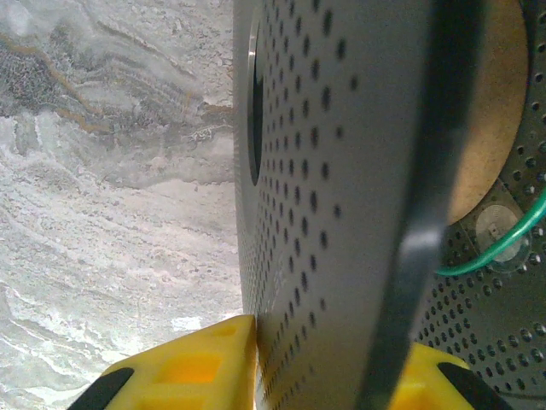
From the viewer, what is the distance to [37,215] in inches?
7.83

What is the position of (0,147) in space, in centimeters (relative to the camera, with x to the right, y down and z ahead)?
(-15.8, -3.3, 18.9)

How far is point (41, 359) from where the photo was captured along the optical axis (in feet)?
0.70

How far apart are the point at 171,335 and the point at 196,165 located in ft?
0.38

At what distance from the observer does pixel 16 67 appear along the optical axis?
18.3cm

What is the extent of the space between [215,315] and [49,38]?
0.635 ft

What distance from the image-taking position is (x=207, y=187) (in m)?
0.21

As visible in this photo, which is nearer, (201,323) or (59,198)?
(59,198)

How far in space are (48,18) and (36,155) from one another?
75 millimetres

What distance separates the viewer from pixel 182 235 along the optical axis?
216 mm

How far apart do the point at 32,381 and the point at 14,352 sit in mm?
23

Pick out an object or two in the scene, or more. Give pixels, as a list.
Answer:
- spool (340,170)
- brown core (486,112)

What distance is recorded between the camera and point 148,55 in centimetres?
19.3

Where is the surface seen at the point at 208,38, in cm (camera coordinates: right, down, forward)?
(-4.1, -9.9, 19.7)

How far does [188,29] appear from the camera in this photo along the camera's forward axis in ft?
0.64

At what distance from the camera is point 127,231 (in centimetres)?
20.9

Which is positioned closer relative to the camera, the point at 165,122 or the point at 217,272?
the point at 165,122
